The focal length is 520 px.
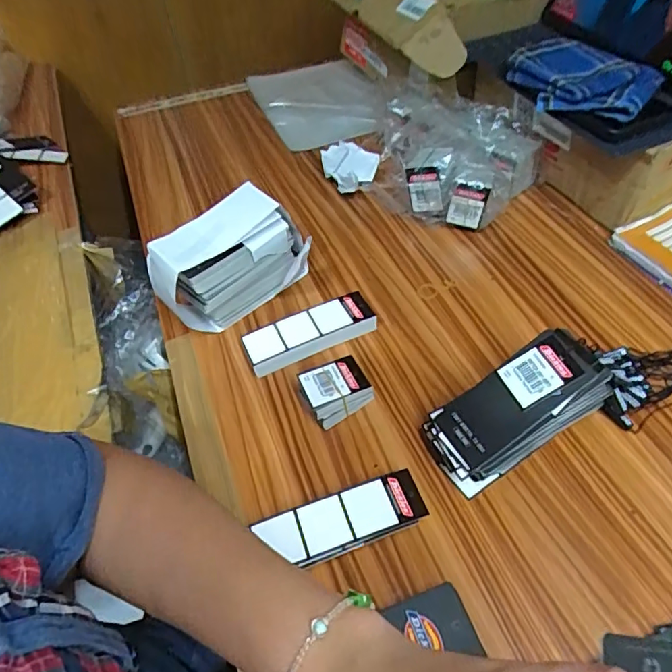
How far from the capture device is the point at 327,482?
406 millimetres

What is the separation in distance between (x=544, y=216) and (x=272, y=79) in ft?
1.731

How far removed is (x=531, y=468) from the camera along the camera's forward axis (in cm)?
39.7

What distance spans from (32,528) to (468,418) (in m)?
0.279

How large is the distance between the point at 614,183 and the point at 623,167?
21 millimetres

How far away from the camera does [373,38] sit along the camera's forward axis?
732 mm

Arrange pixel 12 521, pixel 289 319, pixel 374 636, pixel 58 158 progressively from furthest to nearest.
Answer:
pixel 58 158
pixel 289 319
pixel 12 521
pixel 374 636

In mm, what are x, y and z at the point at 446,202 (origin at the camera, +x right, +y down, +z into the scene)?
(117, -142, 555)

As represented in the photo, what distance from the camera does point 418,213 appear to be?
23.18 inches

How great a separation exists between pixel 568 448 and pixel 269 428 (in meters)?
0.238

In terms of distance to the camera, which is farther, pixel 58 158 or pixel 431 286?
pixel 58 158

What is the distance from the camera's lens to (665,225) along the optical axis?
0.544 m

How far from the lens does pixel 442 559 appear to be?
1.193ft

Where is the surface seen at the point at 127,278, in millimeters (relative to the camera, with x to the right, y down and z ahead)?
(-254, -69, 637)

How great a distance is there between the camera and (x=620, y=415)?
41.2cm

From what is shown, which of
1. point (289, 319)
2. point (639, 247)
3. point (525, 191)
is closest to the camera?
point (289, 319)

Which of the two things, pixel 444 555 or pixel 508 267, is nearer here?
pixel 444 555

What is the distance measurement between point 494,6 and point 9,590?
2.334ft

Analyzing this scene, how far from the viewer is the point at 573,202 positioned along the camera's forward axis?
604mm

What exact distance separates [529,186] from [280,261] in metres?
0.325

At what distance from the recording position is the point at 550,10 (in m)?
0.661

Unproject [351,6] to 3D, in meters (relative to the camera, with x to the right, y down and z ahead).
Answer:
(0.021, -0.454, 0.722)

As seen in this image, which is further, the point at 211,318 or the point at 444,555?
the point at 211,318
